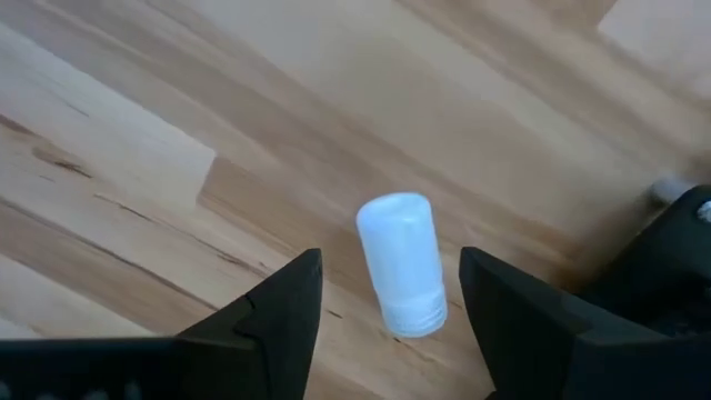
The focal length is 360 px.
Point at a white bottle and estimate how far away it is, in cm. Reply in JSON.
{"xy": [396, 223], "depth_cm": 15.4}
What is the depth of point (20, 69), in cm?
17.3
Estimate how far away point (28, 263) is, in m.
0.216
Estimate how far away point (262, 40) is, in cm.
15.8
